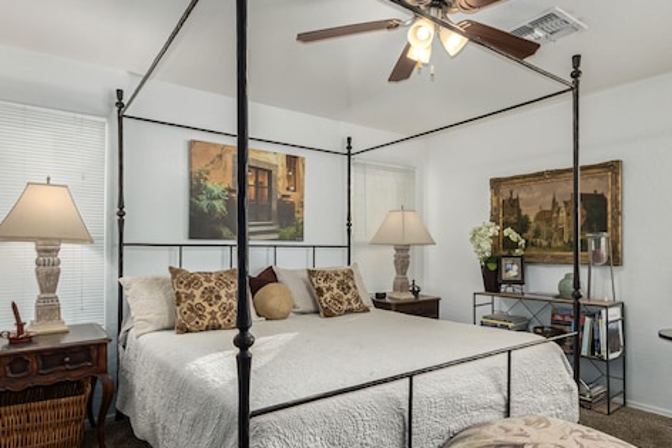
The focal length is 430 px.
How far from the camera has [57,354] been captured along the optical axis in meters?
2.30

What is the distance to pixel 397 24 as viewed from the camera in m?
1.92

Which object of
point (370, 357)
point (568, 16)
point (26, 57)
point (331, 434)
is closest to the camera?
point (331, 434)

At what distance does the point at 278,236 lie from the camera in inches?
148

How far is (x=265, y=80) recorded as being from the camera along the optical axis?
325cm

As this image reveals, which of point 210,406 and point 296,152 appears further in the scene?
point 296,152

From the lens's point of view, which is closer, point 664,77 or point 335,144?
point 664,77

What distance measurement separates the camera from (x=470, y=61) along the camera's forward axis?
116 inches

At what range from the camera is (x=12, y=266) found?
271 cm

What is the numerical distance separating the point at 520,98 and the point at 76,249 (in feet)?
11.8

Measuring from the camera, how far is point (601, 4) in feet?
7.25

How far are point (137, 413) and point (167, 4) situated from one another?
2108 millimetres

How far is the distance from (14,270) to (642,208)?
4.39 metres

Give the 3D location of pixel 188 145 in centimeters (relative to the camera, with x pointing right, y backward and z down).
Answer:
(-113, -336, -59)

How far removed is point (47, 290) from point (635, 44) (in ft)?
12.6

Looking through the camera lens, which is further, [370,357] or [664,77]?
[664,77]

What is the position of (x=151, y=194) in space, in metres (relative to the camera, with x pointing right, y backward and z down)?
(-1.35, -3.20, -0.21)

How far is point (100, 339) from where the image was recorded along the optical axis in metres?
2.42

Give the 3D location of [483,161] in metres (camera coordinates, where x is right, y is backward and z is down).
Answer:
(1.50, -4.39, -0.63)

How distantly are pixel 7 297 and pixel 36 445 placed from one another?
0.94 metres

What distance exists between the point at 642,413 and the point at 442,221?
244 cm

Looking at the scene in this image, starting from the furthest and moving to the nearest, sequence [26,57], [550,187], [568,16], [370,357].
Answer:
[550,187]
[26,57]
[568,16]
[370,357]

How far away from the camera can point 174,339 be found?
7.62 feet
